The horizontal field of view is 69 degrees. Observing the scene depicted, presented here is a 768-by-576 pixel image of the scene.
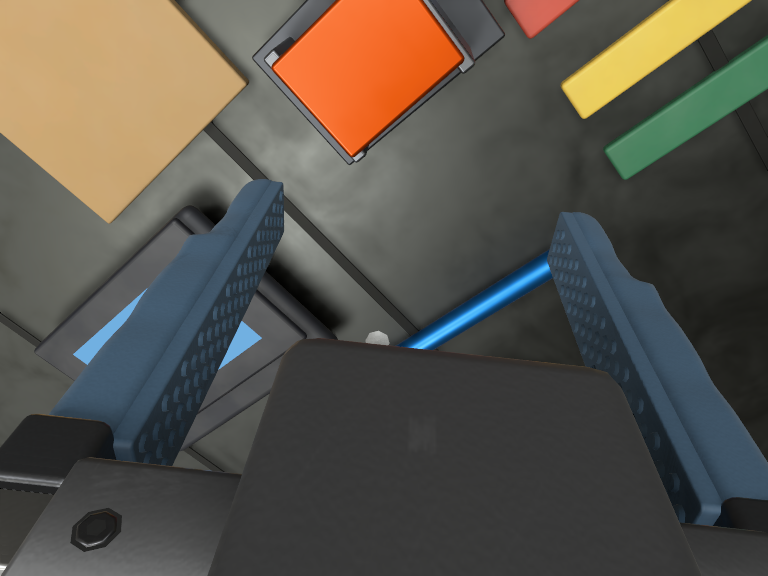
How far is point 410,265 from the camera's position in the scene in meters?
0.486

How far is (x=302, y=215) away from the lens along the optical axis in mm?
462

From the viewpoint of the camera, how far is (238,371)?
0.513 meters

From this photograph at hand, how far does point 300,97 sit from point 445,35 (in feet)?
0.298

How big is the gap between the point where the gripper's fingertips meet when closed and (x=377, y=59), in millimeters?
189

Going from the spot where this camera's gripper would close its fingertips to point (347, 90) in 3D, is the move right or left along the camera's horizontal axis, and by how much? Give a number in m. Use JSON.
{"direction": "left", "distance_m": 0.032}

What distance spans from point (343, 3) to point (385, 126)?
71 mm

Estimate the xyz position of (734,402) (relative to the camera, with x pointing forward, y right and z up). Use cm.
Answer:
(54.3, 34.3, -11.2)

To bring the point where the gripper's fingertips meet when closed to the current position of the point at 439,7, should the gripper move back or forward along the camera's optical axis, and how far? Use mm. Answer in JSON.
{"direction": "forward", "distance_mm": 169}

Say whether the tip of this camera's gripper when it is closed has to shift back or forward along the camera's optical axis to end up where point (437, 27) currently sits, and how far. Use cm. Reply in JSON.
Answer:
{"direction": "forward", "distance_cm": 14.5}

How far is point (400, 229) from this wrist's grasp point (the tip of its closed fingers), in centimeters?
30.2

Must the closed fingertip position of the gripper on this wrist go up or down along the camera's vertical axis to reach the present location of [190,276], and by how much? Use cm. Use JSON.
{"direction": "down", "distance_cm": 1.8}

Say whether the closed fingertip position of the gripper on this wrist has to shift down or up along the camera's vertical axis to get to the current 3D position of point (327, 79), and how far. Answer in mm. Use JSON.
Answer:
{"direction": "up", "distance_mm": 102}

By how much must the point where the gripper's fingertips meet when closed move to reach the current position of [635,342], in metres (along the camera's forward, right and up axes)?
(-0.057, 0.040, -0.031)

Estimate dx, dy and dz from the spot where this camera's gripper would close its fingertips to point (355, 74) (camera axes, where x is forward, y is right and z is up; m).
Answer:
(0.156, -0.027, 0.104)

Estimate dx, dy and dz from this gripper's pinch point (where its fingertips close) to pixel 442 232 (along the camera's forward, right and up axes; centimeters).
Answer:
(29.9, 3.9, 2.7)

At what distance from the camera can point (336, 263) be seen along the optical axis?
49.0 cm

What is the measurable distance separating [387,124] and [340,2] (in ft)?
0.233

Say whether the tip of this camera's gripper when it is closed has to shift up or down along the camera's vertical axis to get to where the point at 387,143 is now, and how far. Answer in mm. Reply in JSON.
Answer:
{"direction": "up", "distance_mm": 92}

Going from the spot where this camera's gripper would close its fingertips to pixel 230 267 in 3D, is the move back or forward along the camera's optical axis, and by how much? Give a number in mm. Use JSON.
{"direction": "back", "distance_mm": 47}
